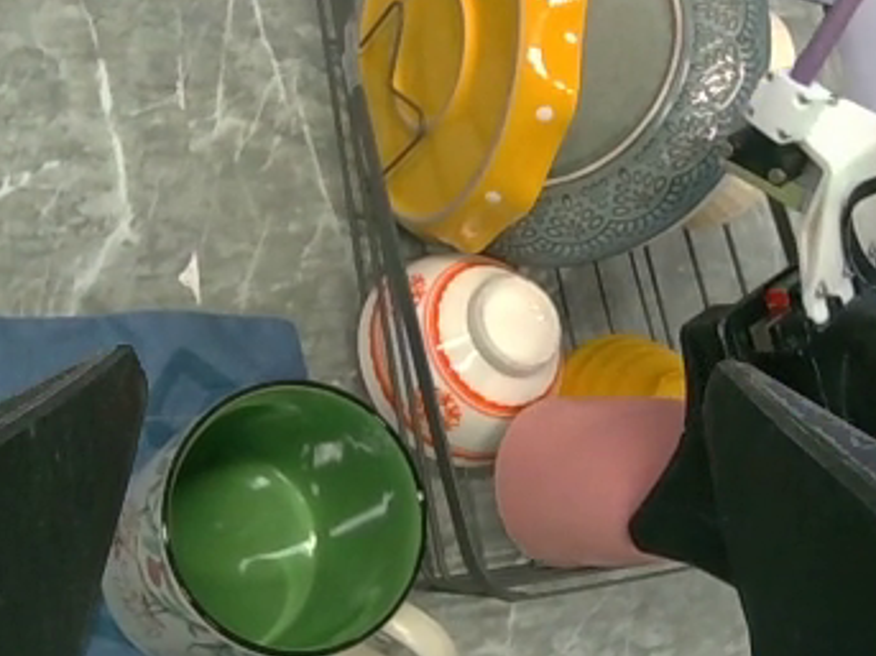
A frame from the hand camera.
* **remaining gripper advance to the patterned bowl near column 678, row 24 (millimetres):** 318
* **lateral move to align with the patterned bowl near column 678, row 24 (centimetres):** 11 right
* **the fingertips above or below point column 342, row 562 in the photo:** above
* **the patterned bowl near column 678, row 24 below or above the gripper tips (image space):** above
